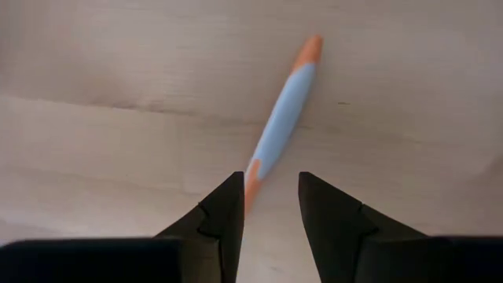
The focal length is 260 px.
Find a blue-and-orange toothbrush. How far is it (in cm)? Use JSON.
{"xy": [284, 110], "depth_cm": 12.3}
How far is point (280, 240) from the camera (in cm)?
15.4
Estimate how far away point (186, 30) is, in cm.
11.5
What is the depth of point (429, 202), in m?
0.132
